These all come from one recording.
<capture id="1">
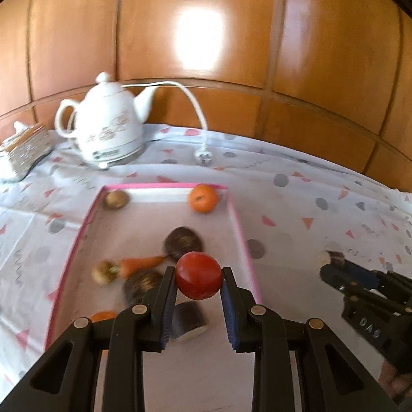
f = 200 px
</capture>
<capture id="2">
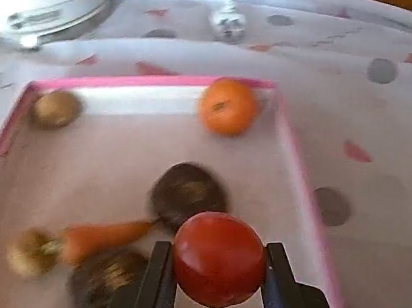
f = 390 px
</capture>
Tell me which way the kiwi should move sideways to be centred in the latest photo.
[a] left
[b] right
[b]
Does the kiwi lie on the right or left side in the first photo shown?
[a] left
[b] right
[a]
